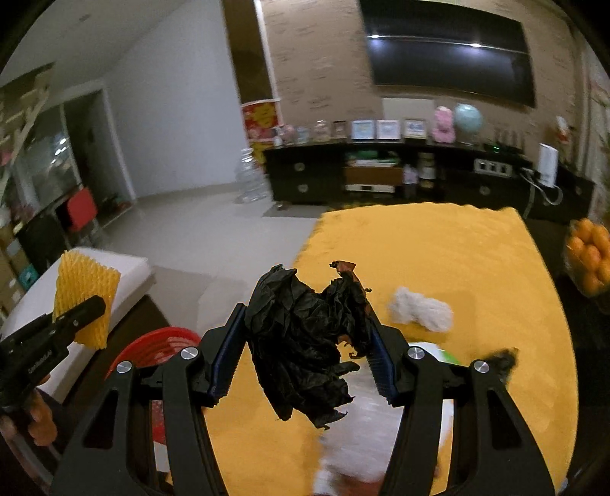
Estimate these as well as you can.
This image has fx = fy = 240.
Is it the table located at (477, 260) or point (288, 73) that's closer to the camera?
the table located at (477, 260)
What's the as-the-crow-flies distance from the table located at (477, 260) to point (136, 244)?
2.24 m
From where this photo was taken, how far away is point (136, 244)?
1.69 m
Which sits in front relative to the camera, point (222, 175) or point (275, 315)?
point (275, 315)
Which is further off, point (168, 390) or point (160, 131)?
point (160, 131)
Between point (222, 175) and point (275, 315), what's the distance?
2.37 m
